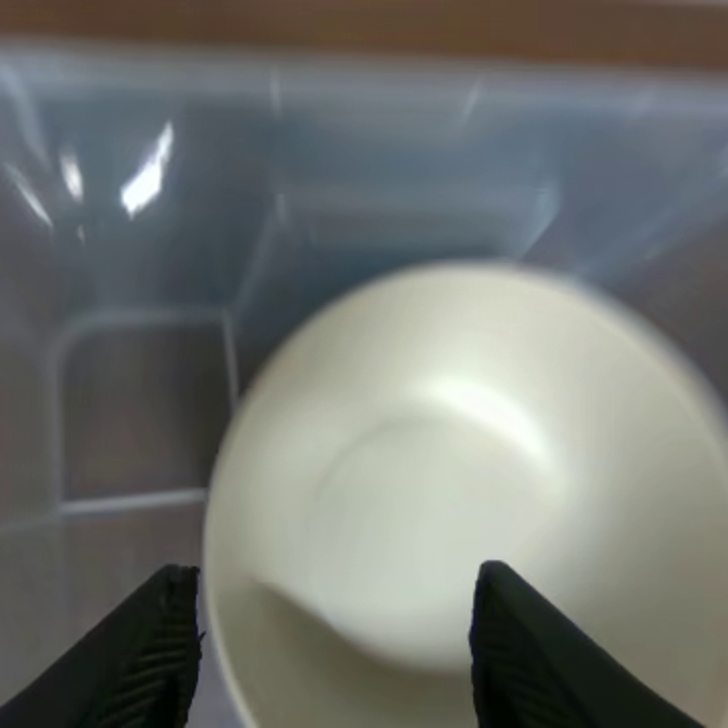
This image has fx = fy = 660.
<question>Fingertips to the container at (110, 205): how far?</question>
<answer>126 mm</answer>
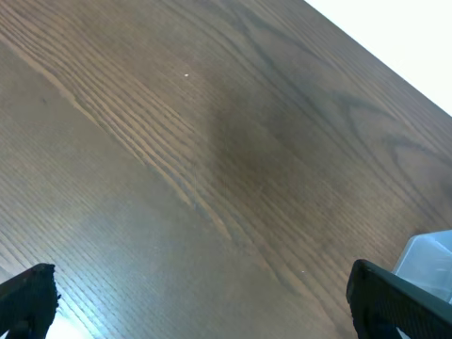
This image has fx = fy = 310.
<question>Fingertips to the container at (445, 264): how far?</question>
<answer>449 mm</answer>
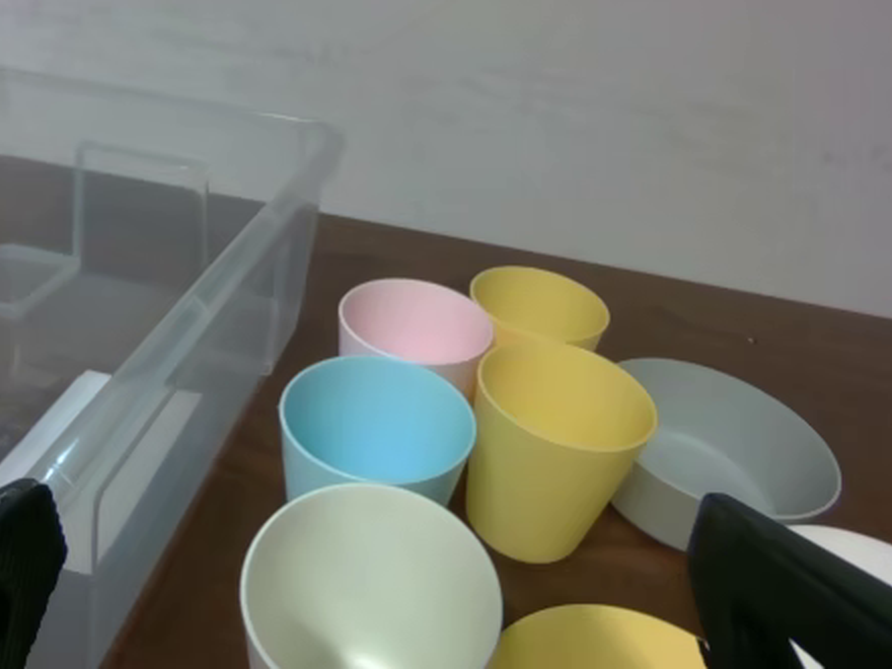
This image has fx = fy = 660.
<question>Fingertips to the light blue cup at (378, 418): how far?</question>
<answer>202 mm</answer>
